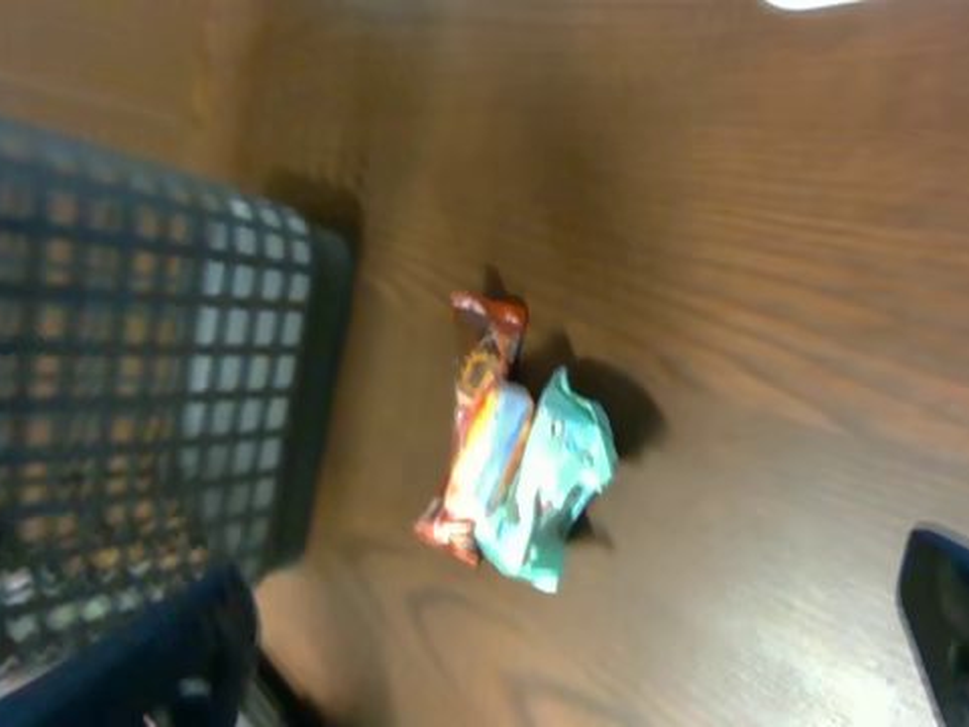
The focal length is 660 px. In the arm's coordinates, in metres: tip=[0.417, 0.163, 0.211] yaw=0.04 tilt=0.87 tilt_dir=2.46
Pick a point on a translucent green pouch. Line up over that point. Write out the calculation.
Translucent green pouch: pixel (570, 455)
Going straight down, the gripper lands at: (929, 493)
Gap right in the image ≈ -0.161 m
Gap up in the image ≈ 0.011 m
Image right, in the arm's axes = (cos(yaw), sin(yaw)) = (cos(0.04), sin(0.04)) = (0.999, 0.040)
Image up, in the arm's axes = (-sin(yaw), cos(yaw)) = (-0.040, 0.999)
Move = gap right * image right + gap up * image up = -0.161 * (0.999, 0.040) + 0.011 * (-0.040, 0.999) = (-0.161, 0.005) m
New position = tip + move = (0.417, 0.163) + (-0.161, 0.005) = (0.256, 0.168) m
Distance to move = sqrt((-0.161)^2 + 0.005^2) = 0.161 m
Lined up before moving (within 0.02 m)? 0.161 >= 0.02, so no
